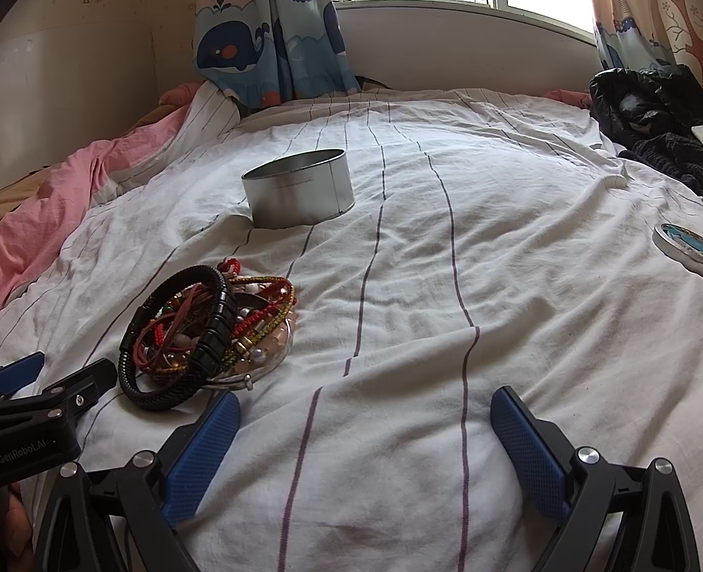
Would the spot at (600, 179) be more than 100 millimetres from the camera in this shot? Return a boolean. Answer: True
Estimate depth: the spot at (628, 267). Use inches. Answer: It's roughly 5.2 inches from the lens.
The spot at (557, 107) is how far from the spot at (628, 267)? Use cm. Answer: roughly 95.4 centimetres
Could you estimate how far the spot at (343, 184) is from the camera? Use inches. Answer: Depth: 10.2 inches.
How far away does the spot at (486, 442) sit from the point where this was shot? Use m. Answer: That's 0.089 metres.
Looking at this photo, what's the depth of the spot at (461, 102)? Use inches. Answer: Looks like 29.4 inches.
